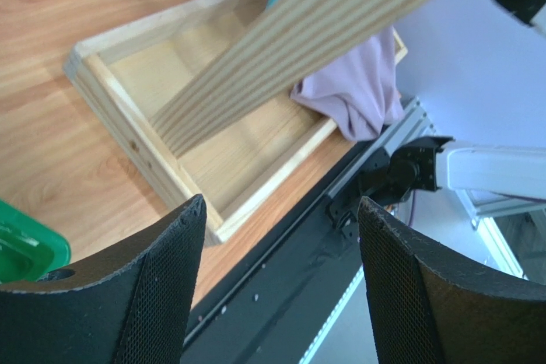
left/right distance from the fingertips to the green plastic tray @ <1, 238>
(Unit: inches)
8.8 inches to the left.

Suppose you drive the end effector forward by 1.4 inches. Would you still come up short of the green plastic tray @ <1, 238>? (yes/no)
Yes.

